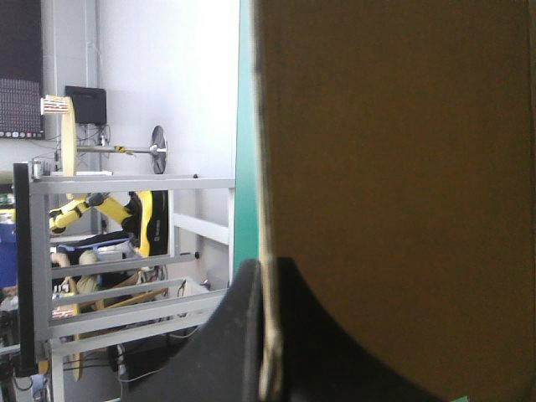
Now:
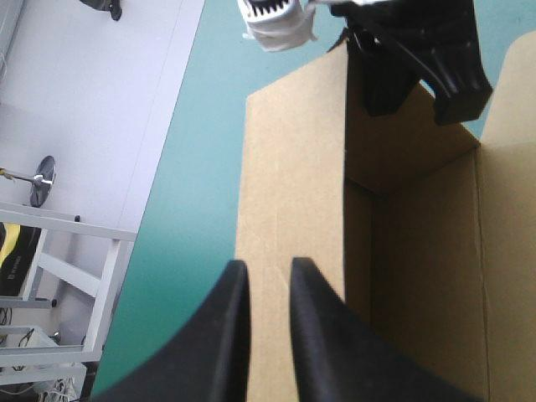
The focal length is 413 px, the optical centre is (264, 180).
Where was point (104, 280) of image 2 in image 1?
[231, 227]
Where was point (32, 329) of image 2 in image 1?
[184, 280]
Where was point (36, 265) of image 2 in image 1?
[173, 225]
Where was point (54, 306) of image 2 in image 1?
[197, 258]
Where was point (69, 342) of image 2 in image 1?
[218, 287]
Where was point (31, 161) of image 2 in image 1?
[144, 134]
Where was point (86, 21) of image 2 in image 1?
out of view
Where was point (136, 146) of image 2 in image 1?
[228, 93]
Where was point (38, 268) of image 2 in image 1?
[175, 227]
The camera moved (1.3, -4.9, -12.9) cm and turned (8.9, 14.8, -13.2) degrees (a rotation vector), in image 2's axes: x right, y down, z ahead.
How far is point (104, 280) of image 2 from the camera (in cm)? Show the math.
Same point in image 1: (231, 227)
Lens distortion: small
Without the rotation = (231, 227) rotated by (-8.9, -14.8, 13.2) degrees = (98, 276)
Parallax in x = 98 - 104 = -6 px, too small to triangulate
Depth ≈ 212.4 cm
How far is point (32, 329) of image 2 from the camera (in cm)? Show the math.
Same point in image 1: (184, 280)
Lens distortion: small
Without the rotation = (184, 280) rotated by (-8.9, -14.8, 13.2) degrees = (25, 327)
Parallax in x = 25 - 32 = -7 px, too small to triangulate
Depth ≈ 256.7 cm
